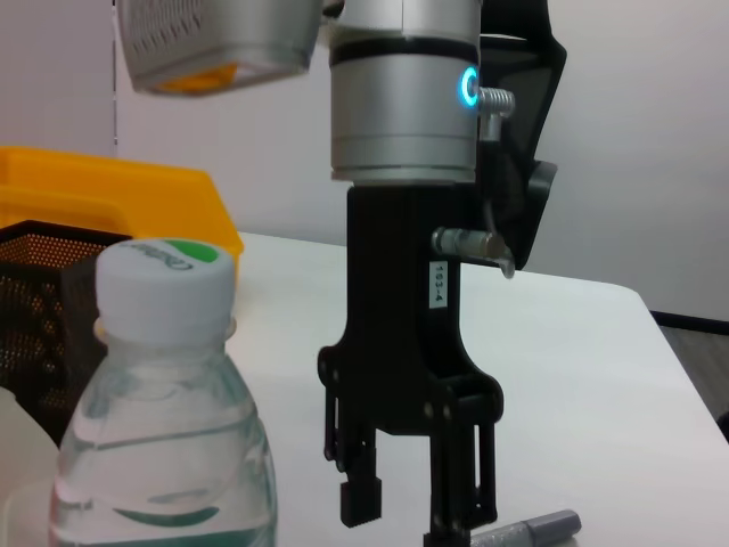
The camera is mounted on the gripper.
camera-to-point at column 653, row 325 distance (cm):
67.1
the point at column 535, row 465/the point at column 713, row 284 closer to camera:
point at column 535, row 465
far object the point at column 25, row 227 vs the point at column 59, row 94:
point at column 59, row 94
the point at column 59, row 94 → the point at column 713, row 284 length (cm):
231.5
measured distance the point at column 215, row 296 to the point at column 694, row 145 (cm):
242.2
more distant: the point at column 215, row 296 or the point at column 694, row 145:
point at column 694, row 145
